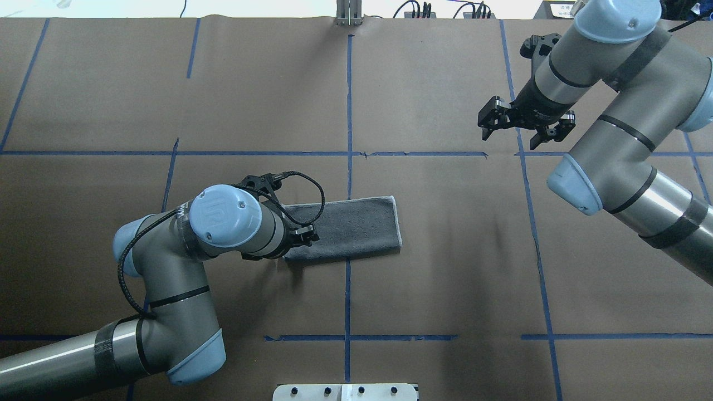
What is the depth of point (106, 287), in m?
0.782
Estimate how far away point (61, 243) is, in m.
0.818
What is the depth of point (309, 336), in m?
0.759
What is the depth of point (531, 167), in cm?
88.9
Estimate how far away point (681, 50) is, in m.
0.437
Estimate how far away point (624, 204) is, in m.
0.475
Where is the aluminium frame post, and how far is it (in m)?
(348, 12), 0.990 m
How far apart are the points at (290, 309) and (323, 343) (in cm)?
9.3
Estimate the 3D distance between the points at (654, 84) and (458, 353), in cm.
54.2
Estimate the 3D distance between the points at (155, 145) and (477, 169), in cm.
74.2
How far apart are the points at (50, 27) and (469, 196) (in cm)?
115.9
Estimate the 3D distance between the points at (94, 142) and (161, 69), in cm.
23.9
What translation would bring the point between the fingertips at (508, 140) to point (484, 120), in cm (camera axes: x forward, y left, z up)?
-6.5, 6.5, 2.3
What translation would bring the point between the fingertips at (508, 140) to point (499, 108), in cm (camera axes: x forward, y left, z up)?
-9.6, 5.2, 3.6
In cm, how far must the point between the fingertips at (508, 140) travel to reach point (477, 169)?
16.0
